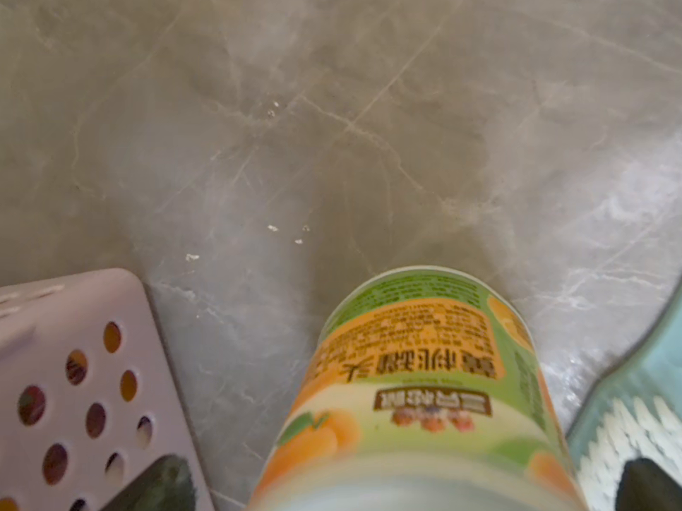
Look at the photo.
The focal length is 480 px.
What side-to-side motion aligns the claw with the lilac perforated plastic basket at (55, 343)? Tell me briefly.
About 8.5 cm to the left.
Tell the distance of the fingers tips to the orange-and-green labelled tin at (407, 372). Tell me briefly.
I'd put it at 2.0 cm.
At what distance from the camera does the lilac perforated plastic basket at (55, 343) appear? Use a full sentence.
The lilac perforated plastic basket at (55, 343) sits about 11.9 cm away.
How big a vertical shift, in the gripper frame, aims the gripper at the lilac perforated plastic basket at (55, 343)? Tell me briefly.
0.7 cm up relative to the gripper axis.
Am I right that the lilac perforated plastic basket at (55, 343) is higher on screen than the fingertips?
Yes.
